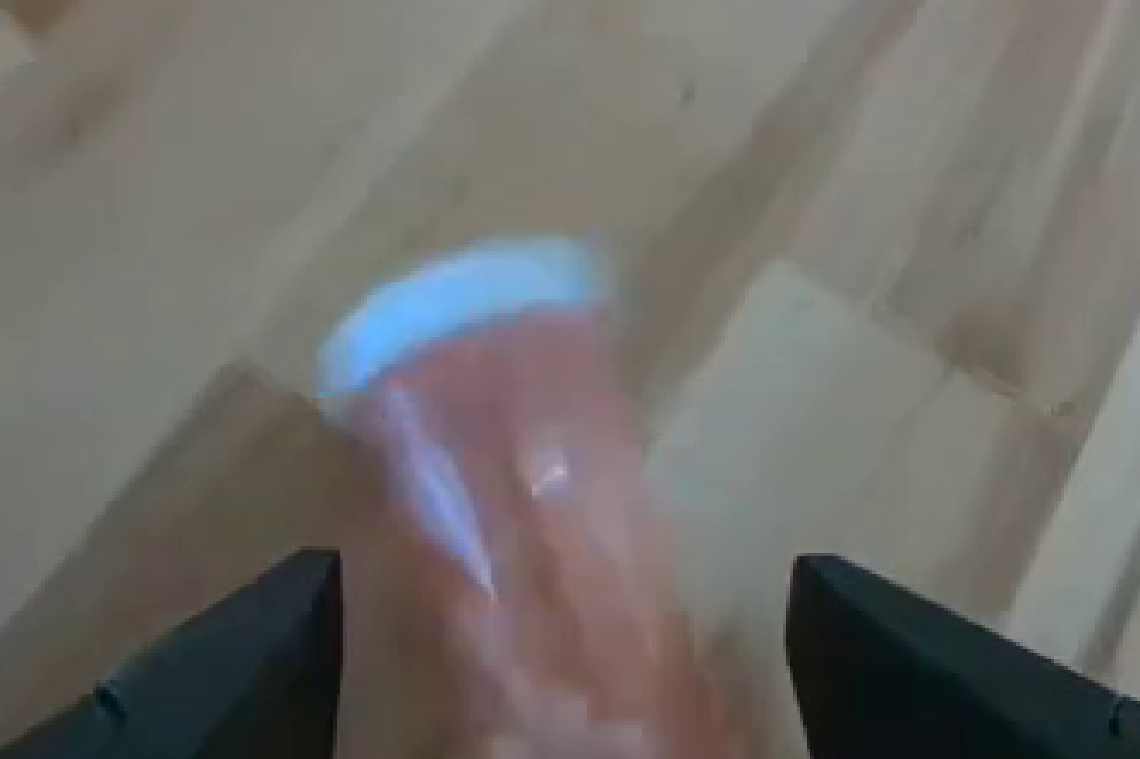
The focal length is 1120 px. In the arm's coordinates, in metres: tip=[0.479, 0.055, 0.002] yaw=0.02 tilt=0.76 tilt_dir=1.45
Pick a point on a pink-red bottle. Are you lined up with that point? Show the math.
Pink-red bottle: pixel (547, 643)
Spot straight below the gripper: (584, 612)
Gap right in the picture: about -0.003 m
Gap up in the picture: about -0.003 m
Picture right, in the arm's axes = (cos(yaw), sin(yaw)) = (cos(0.02), sin(0.02)) = (1.000, 0.020)
Picture up, in the arm's axes = (-sin(yaw), cos(yaw)) = (-0.020, 1.000)
Move = gap right * picture right + gap up * picture up = -0.003 * (1.000, 0.020) + (-0.003) * (-0.020, 1.000) = (-0.003, -0.003) m
Target = tip + move = (0.479, 0.055) + (-0.003, -0.003) = (0.476, 0.052) m
Distance to move = sqrt((-0.003)^2 + (-0.003)^2) = 0.004 m
Lined up (within 0.02 m)? 0.004 < 0.02, so yes
